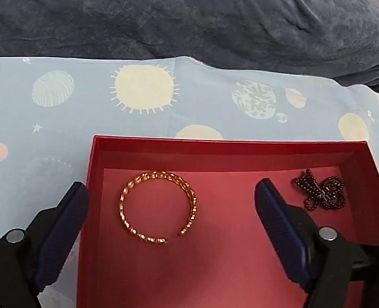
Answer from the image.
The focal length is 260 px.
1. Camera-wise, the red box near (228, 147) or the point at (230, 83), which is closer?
The red box near (228, 147).
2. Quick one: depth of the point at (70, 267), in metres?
0.162 metres.
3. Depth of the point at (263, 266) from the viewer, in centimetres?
18.8 centimetres.
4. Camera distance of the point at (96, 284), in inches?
6.3 inches.
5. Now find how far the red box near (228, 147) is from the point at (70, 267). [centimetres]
14.7 centimetres.
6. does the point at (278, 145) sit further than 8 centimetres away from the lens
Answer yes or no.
Yes.
